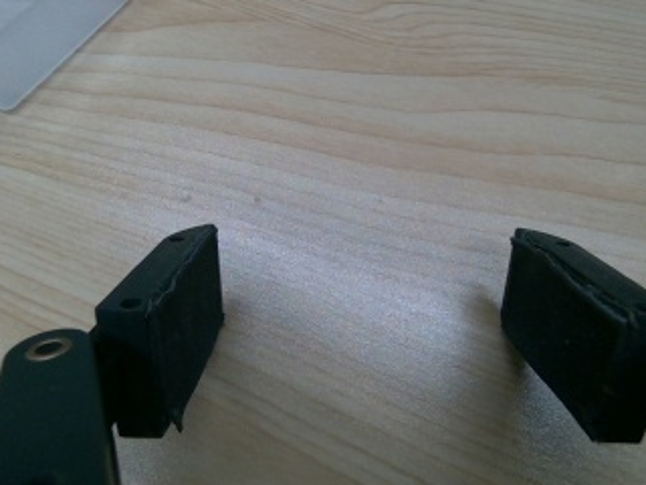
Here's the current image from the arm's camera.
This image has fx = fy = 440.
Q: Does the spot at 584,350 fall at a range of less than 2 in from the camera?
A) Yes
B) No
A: B)
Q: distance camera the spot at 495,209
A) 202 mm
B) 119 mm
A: B)
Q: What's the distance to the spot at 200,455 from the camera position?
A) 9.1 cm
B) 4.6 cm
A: A)
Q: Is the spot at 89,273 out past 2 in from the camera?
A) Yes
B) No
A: A)
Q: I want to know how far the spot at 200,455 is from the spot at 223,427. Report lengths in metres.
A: 0.007 m
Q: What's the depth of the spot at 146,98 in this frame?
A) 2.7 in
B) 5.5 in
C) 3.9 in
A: B)
